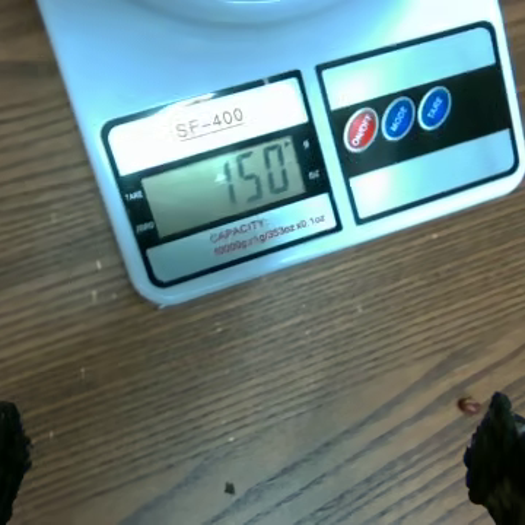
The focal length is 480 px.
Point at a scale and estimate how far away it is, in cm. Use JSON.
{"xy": [301, 124], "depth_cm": 15.9}
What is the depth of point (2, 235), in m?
0.163
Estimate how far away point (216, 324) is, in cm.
17.5
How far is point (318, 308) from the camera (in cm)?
18.0
